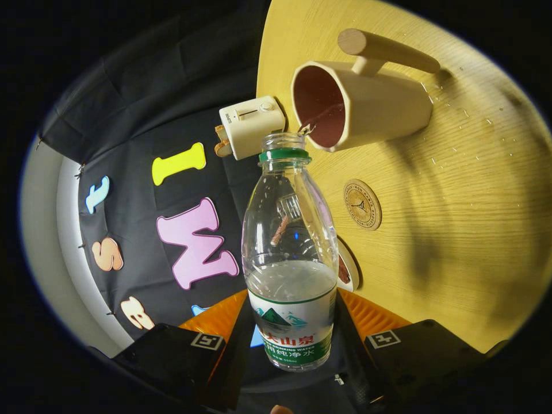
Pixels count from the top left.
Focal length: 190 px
Prompt: i need the depth for the coaster located at (361, 204)
Answer in a sentence.
Response: It's roughly 10.9 inches from the lens.

Prompt: Give the depth of the point at (301, 337) relative to the camera. Tell me briefly.
Response: 3.6 inches or so.

Prompt: The point at (238, 255) — depth? Tell me briefly.
Response: Somewhere near 26.7 inches.

